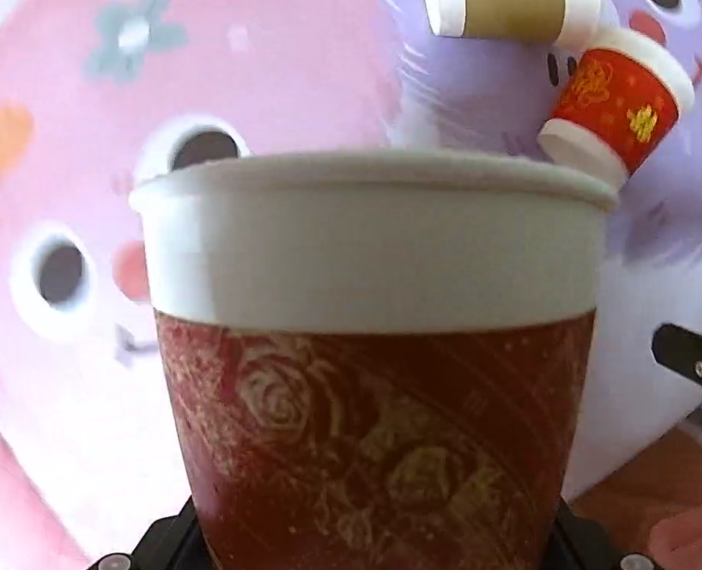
Query: dist the point located at 103,115 to point 191,101 (millimetres)? Return JSON.
Result: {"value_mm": 64}
Query: What is the depth value of the tall dark red paper cup located at 377,411 (millimetres)? Return JSON.
Result: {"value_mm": 60}
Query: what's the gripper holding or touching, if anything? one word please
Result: cup
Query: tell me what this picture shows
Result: a red and white paper cup with a rose pattern is right up close to the camera, with more cups lying on a pastel surface printed with cartoon faces behind it.
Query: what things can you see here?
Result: paper cups, a cartoon-printed surface, black gripper parts
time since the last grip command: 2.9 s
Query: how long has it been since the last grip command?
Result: 2.9 seconds
